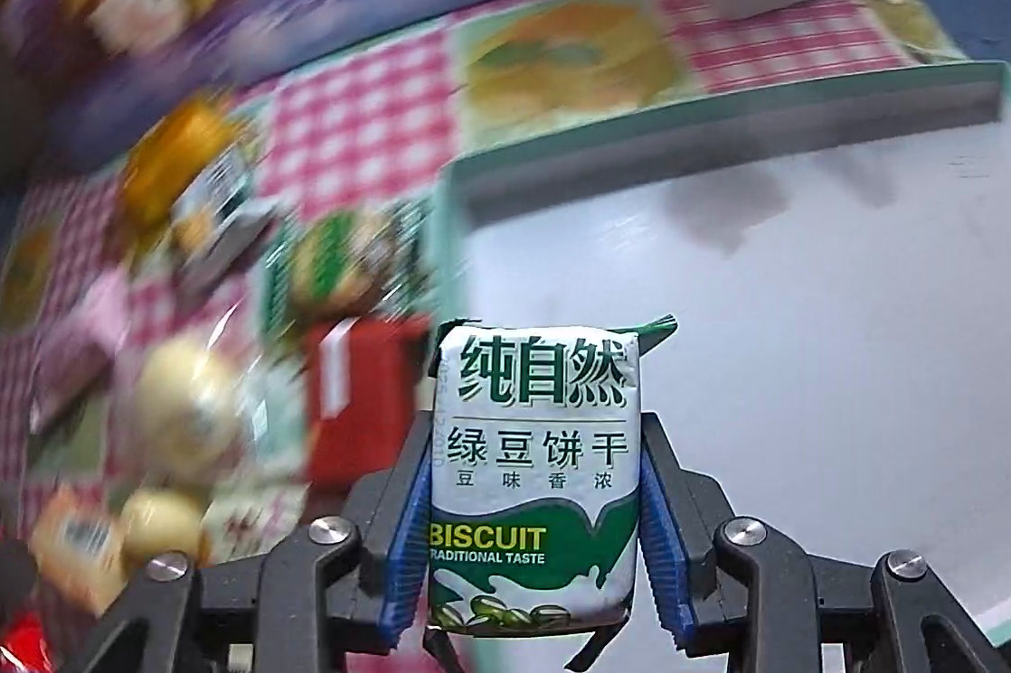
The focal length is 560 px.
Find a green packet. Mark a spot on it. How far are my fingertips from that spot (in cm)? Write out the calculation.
Where the fingertips would meet: at (534, 431), depth ≈ 12.9 cm
Green packet: at (537, 411), depth ≈ 10.2 cm
Ahead = object depth - fingertip depth = 10.2 - 12.9 = -2.7 cm
Right of the fingertips ≈ 0.0 cm
Down from the fingertips ≈ -1.2 cm
Total distance = sqrt(ahead^2 + right^2 + down^2) = sqrt((-2.7)^2 + 0.0^2 + (-1.2)^2) = 3.0 cm
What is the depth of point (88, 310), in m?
0.255
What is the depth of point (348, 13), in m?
0.314
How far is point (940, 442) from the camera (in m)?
0.161
